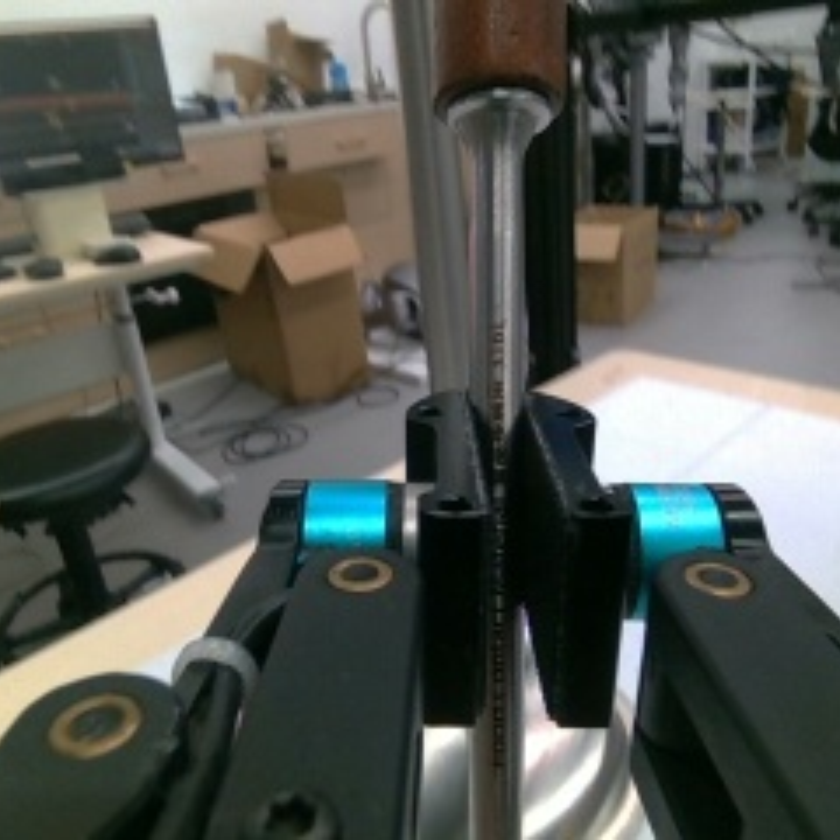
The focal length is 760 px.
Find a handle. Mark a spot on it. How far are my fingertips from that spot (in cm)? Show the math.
Where the fingertips would meet: at (484, 470), depth ≈ 11.4 cm
Handle: at (502, 47), depth ≈ 10.7 cm
Ahead = object depth - fingertip depth = 10.7 - 11.4 = -0.7 cm
Right of the fingertips ≈ 0.2 cm
Down from the fingertips ≈ -6.0 cm
Total distance = √(ahead² + right² + down²) = √((-0.7)² + 0.2² + (-6.0)²) = 6.0 cm
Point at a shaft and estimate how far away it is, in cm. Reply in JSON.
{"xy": [491, 264], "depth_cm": 11.0}
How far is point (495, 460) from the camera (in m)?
0.11
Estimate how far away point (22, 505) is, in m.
1.10
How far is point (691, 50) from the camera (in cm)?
423.0
